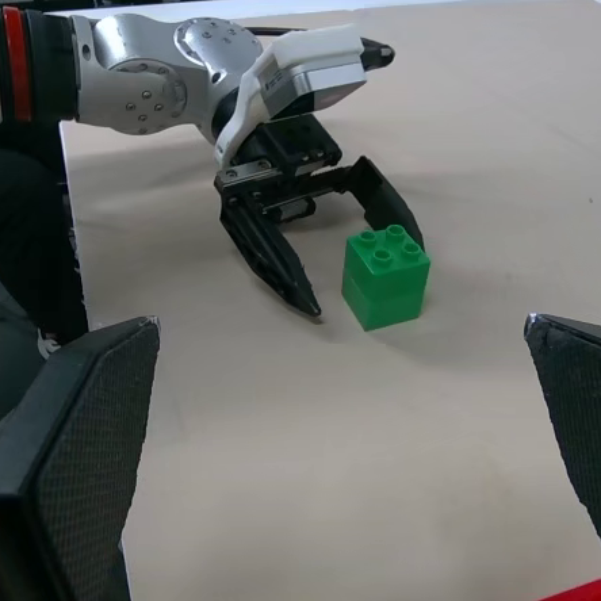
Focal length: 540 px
[request] Is the green cube more than 22 mm wide, edge to edge?
[reply] yes
[request] depth of the green cube
Reply in plain English.
[reply] It's 244 mm away.
